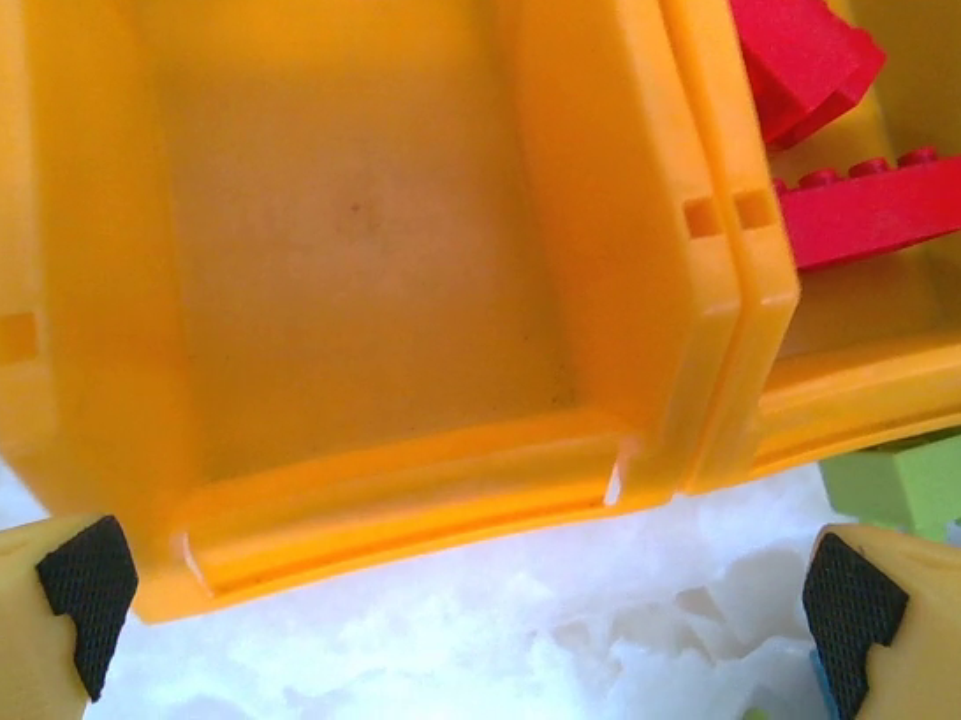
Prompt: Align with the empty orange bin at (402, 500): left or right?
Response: From what I can see, left.

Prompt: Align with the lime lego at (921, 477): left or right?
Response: From what I can see, right.

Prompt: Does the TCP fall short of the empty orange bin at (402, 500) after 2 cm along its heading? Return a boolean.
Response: True

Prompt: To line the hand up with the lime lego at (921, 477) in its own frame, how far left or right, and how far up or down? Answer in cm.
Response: Move 11.4 cm right and 4.3 cm down.

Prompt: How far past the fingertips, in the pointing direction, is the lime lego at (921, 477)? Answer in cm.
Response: 6.7 cm forward.

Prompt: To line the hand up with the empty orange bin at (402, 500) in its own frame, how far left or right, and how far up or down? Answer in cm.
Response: Move 1.3 cm left and 2.6 cm down.

